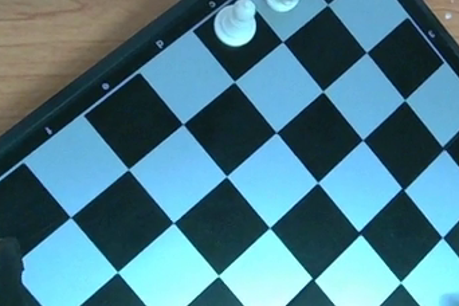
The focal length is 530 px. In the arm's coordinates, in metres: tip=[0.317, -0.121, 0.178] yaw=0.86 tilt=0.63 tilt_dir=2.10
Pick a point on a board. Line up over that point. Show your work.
Board: at (274, 220)
Going straight down, the gripper lands at: (190, 209)
Offset right in the picture ≈ 0.039 m
Offset up in the picture ≈ -0.006 m
Picture right, in the arm's axes = (cos(yaw), sin(yaw)) = (cos(0.86), sin(0.86)) = (0.652, 0.758)
Picture up, in the arm's axes = (-sin(yaw), cos(yaw)) = (-0.758, 0.652)
Move = offset right · picture right + offset up · picture up = 0.039 · (0.652, 0.758) + (-0.006) · (-0.758, 0.652) = (0.030, 0.026) m
Target = tip + move = (0.317, -0.121) + (0.030, 0.026) = (0.347, -0.095) m
Distance to move = √(0.030² + 0.026²) = 0.040 m
Lined up before the move (within 0.02 m)? 0.040 ≥ 0.02, so no
